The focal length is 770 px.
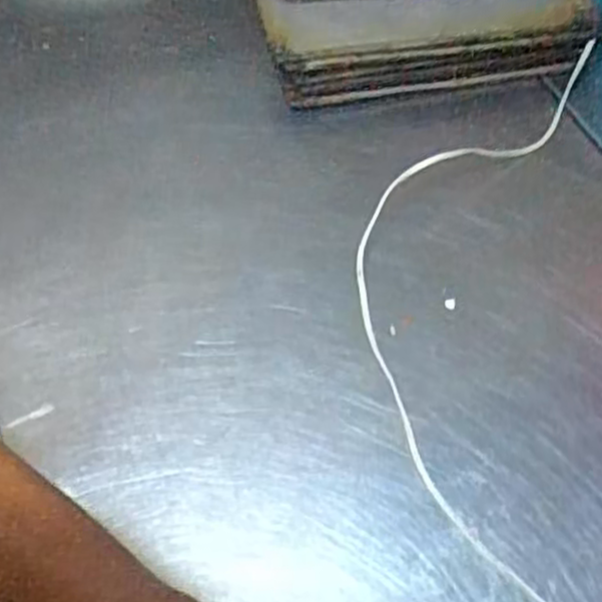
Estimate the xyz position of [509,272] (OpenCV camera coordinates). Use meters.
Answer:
(0.180, -0.024, 0.663)

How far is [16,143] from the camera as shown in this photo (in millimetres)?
803

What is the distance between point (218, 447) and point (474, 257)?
274 millimetres

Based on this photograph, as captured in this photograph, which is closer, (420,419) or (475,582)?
(475,582)

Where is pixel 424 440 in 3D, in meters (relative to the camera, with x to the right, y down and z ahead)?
(0.096, 0.109, 0.599)

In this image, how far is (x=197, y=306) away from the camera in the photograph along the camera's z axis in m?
0.64

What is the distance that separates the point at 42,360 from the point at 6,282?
9.0cm

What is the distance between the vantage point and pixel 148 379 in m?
0.61

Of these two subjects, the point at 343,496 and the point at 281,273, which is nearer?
the point at 343,496

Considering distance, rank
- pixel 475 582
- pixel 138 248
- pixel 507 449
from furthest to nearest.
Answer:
pixel 138 248, pixel 507 449, pixel 475 582

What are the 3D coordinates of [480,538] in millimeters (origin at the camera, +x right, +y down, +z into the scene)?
(129, 171, 551)

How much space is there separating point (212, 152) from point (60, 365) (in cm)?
26.0

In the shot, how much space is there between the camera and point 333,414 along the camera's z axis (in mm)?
599

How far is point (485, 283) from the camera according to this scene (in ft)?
2.17

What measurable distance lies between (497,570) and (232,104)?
494 millimetres

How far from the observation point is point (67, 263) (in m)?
0.69

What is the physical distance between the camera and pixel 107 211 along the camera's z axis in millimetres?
718

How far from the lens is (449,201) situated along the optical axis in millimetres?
695

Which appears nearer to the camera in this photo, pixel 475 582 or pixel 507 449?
pixel 475 582

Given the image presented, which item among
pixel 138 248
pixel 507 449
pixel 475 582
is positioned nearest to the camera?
pixel 475 582

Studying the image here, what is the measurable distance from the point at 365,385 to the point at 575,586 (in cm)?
21.0

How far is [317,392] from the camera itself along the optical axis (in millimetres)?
606

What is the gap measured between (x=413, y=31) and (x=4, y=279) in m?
0.44
